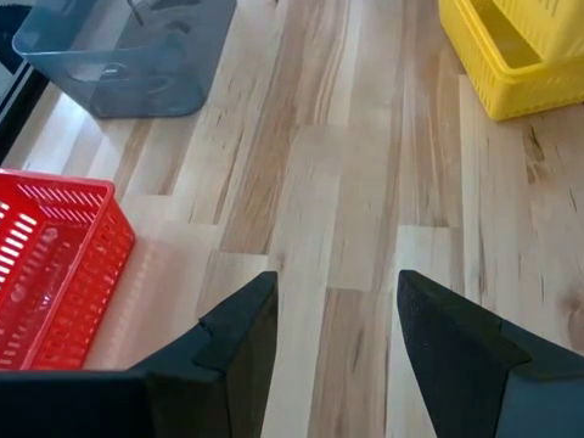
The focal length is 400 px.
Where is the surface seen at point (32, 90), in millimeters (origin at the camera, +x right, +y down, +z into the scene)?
(-269, -133, 416)

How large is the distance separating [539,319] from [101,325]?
293 millimetres

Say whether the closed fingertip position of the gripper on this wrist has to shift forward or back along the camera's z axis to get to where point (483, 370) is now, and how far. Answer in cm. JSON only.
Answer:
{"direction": "back", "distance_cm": 4.4}

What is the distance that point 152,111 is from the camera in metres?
0.366

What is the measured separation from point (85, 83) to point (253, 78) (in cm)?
14.4

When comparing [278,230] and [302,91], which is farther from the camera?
[302,91]

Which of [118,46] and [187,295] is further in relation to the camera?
[118,46]

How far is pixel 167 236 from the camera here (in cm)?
31.2

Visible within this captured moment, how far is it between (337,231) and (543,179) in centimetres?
15.0

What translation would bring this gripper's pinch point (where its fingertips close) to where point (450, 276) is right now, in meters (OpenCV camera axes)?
(0.090, 0.018, 0.145)

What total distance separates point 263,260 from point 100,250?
11.1 centimetres

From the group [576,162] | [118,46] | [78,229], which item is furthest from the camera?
[118,46]

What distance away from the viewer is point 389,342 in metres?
0.243

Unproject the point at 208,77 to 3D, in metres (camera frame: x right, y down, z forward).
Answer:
(-0.077, -0.132, 0.371)

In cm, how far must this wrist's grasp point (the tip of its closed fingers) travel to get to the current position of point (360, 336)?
15.2

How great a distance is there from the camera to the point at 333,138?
32.4 centimetres

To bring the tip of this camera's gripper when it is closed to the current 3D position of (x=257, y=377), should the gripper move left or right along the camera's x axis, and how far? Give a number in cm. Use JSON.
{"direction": "left", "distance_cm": 2.1}

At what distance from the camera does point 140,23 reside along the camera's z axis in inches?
17.74

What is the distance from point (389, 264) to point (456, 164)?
0.095m

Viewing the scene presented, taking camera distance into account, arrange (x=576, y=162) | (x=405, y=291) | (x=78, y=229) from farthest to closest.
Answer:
(x=78, y=229), (x=576, y=162), (x=405, y=291)

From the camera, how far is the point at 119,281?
0.988ft

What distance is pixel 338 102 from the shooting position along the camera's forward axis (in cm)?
34.0

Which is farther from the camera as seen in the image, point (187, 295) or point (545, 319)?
point (187, 295)

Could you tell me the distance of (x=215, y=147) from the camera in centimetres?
34.4

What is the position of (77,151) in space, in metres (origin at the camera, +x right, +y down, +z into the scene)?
(-0.200, -0.063, 0.375)

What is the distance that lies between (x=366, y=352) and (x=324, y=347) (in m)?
0.027

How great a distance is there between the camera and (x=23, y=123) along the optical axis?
0.406 m
